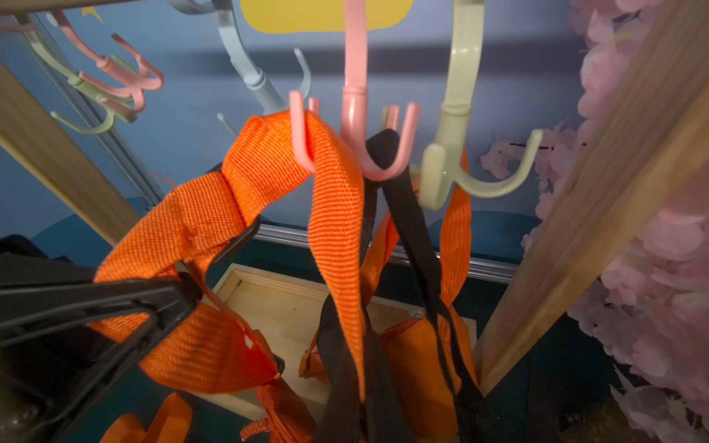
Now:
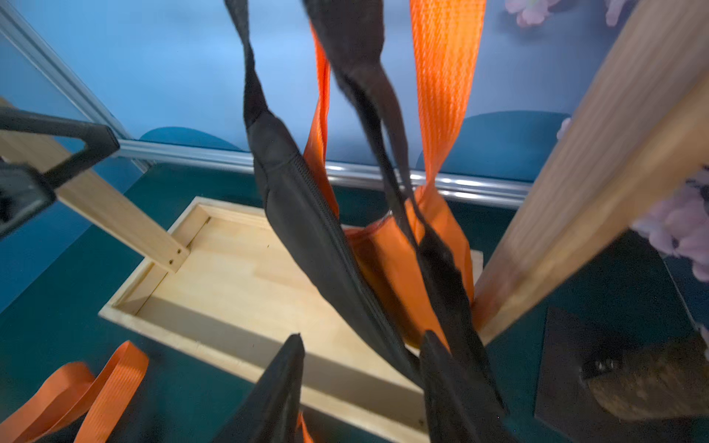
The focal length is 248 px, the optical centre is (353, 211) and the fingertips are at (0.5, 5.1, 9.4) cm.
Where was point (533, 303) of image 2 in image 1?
[510, 368]
